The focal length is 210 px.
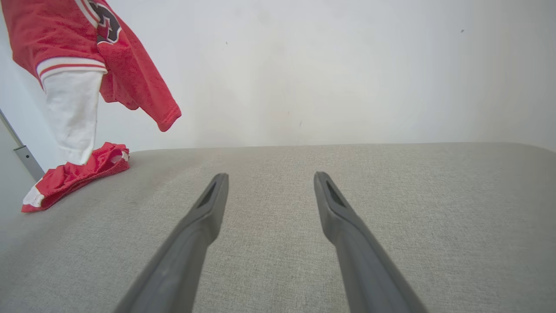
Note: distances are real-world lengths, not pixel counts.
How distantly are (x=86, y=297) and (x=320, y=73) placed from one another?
2.044 feet

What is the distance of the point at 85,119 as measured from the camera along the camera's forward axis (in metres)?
0.257

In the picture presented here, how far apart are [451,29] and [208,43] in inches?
23.90

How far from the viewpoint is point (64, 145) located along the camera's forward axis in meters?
0.252

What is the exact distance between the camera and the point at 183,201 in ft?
1.081

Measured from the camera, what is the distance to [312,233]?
245 mm

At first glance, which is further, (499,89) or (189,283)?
(499,89)

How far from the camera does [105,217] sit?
0.325 metres

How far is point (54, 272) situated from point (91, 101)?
226 millimetres

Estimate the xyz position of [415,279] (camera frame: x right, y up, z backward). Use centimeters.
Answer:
(12.3, -9.7, -18.7)

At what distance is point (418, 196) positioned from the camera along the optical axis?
273mm

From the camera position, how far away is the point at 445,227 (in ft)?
0.746

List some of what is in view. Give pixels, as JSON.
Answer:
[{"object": "grey post", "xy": [24, 158]}]

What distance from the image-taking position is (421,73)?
51.4 centimetres

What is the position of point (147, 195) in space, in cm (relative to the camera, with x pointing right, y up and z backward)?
(-22.3, -4.0, -35.9)

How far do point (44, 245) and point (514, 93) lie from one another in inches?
38.98

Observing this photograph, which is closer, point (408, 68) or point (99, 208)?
point (99, 208)

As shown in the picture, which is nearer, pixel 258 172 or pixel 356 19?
pixel 258 172
